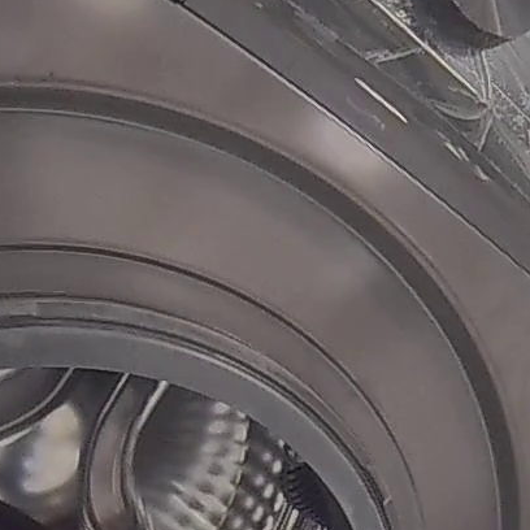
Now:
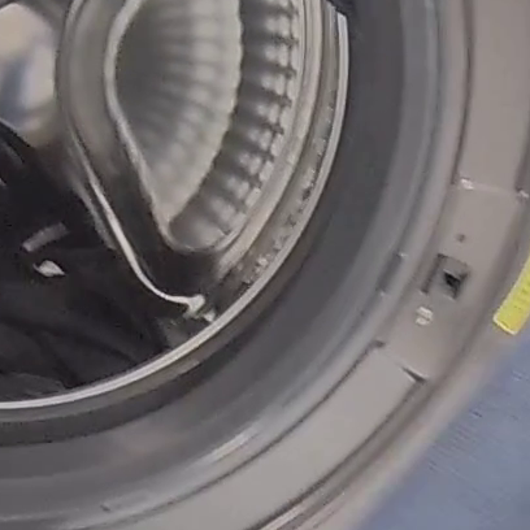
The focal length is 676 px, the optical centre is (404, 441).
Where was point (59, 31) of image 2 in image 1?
[82, 433]
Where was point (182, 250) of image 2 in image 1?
out of view
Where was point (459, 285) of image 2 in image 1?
out of view
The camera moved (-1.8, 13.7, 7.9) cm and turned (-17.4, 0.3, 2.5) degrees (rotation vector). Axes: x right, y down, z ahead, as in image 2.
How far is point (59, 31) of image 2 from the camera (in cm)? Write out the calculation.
In image 1: (82, 433)
Lens distortion: too large to triangulate
Depth by eye ≈ 38.5 cm
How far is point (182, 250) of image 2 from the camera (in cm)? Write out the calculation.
In image 1: out of view, so can't triangulate
Depth by eye ≈ 55.4 cm
